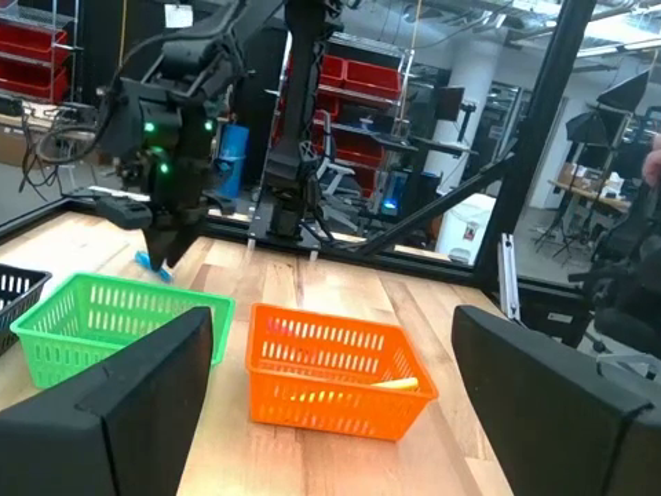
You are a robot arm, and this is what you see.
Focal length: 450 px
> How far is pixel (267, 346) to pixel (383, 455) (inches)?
5.8 inches
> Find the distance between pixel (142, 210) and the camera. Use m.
About 0.479 metres from the camera.
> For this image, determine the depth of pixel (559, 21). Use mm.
Maybe 720 millimetres.
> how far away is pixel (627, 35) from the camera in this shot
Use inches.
Approximately 163.3 inches.
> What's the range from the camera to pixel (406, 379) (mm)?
The depth is 382 millimetres.
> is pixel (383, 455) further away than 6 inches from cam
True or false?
True.
